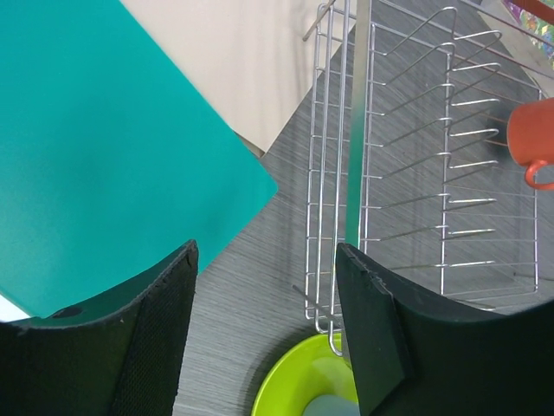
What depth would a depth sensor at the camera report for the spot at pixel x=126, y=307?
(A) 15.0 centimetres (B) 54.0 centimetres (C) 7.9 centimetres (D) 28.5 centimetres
C
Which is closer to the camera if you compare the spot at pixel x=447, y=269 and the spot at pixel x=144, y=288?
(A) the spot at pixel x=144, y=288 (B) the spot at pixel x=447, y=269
A
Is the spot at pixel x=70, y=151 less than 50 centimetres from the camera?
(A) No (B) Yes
B
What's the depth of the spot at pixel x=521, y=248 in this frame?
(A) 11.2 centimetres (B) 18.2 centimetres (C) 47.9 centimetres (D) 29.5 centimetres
C
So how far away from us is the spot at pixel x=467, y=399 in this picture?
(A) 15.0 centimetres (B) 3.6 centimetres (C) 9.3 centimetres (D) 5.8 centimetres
D
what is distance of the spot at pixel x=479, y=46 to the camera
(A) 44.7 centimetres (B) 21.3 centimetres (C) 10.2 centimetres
A
